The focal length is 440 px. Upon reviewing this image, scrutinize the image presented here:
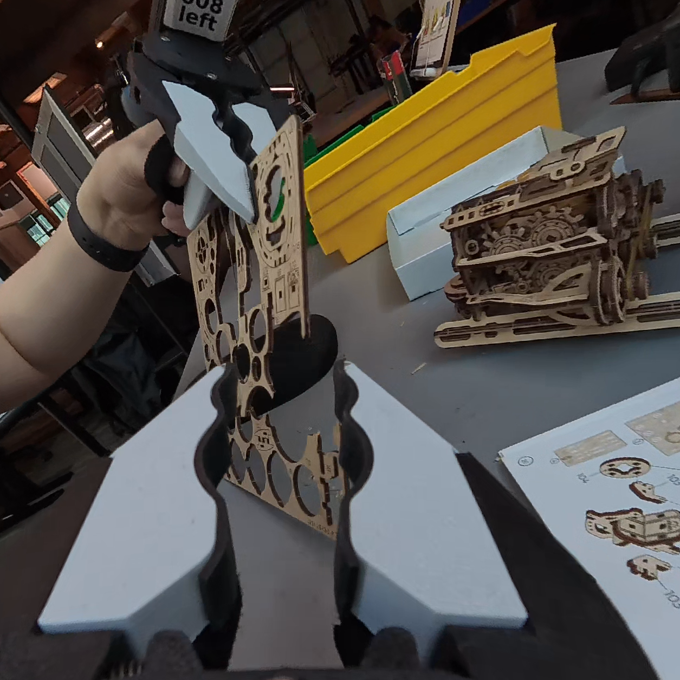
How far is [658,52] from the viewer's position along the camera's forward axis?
56.2 centimetres

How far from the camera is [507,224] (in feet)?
0.87

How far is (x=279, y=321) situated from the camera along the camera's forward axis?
7.76 inches

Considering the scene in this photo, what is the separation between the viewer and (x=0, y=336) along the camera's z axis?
14.91 inches

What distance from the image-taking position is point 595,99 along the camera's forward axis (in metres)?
0.60

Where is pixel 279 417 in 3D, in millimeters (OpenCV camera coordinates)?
(-52, 68, 350)

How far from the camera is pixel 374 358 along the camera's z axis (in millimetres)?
356

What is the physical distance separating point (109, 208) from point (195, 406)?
27.7cm

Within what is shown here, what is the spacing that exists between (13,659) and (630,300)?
255 mm

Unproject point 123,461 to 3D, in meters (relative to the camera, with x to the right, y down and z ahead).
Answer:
(-0.046, 0.026, 0.084)

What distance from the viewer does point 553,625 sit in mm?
61

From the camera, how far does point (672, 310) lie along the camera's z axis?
22.7cm

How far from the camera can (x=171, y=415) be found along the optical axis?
10.0 centimetres

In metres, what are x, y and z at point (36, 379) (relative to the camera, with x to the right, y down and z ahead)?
(-0.307, 0.043, 0.403)
